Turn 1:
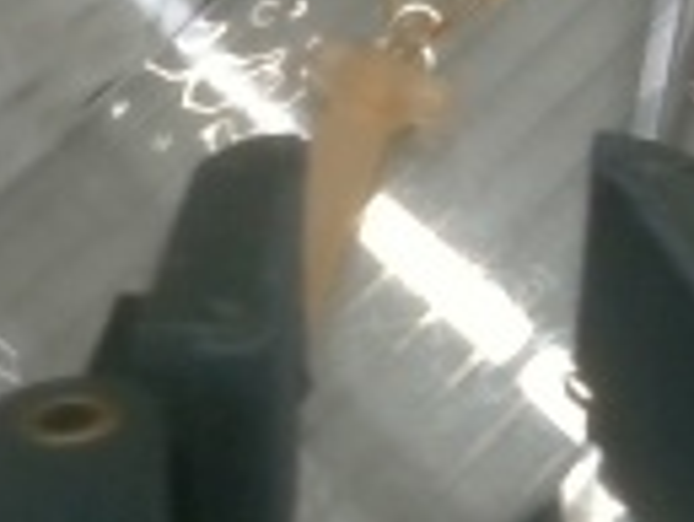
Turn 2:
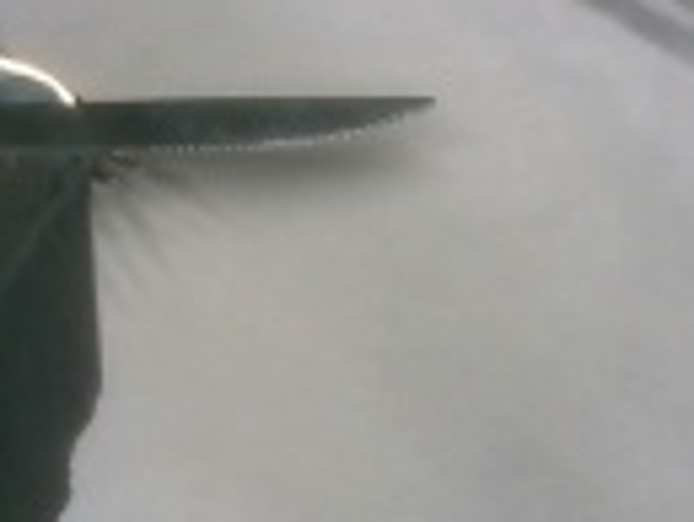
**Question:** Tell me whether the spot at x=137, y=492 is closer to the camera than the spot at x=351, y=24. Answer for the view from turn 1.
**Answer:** yep

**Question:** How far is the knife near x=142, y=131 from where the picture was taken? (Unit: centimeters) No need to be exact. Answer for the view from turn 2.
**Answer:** approx. 24 centimetres

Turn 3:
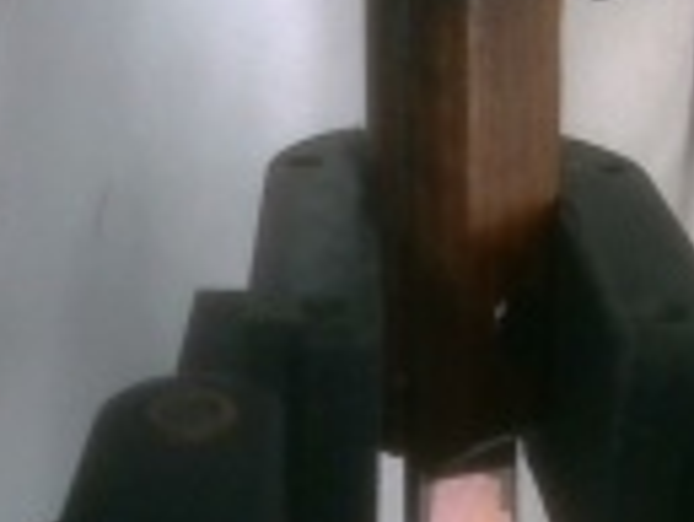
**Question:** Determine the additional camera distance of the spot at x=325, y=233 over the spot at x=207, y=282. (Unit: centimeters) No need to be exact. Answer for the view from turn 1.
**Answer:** approx. 11 centimetres

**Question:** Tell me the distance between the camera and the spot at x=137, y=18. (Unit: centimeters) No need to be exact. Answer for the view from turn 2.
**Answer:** approx. 27 centimetres

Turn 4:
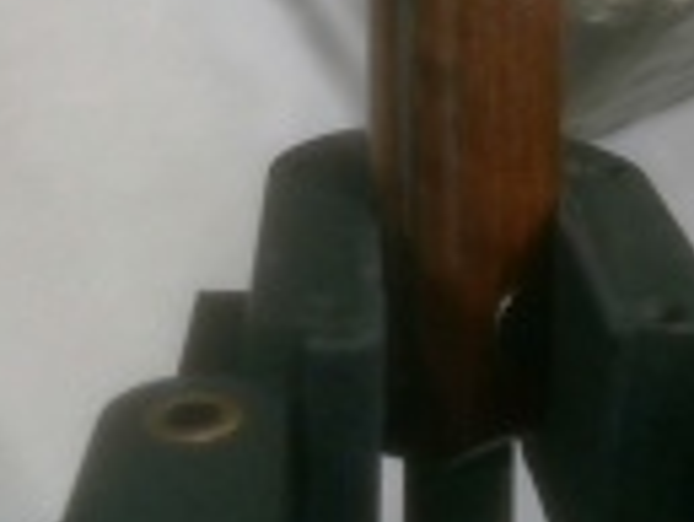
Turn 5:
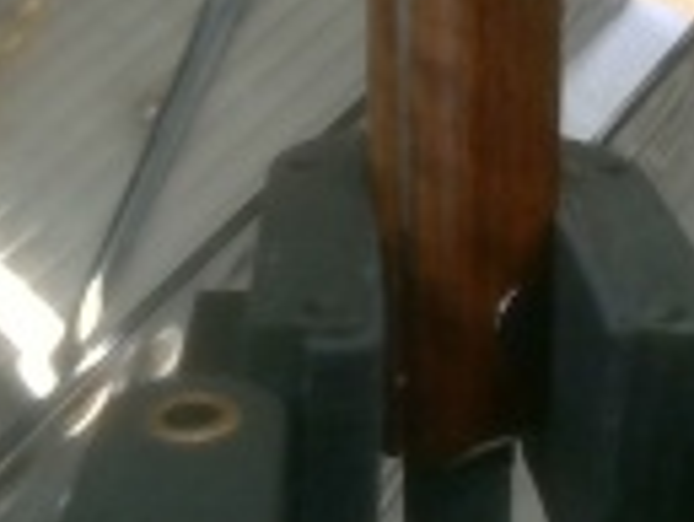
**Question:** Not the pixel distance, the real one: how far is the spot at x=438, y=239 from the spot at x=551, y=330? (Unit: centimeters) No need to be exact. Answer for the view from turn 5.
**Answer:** approx. 1 centimetre

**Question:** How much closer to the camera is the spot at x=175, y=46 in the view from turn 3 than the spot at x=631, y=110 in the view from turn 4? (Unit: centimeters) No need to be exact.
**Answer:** 12 centimetres

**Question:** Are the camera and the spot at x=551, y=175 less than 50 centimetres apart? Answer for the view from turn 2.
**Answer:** yep

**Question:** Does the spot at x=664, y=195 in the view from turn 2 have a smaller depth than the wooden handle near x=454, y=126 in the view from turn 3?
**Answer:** nope

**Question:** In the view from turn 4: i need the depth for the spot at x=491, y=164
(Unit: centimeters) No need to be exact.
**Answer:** approx. 9 centimetres

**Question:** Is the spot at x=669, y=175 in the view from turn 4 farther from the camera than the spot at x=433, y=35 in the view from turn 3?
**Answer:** yep

